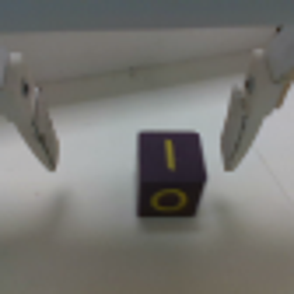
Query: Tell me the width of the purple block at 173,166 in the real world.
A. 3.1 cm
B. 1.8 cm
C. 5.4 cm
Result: A.
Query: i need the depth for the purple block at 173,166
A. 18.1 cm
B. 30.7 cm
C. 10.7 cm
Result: A.
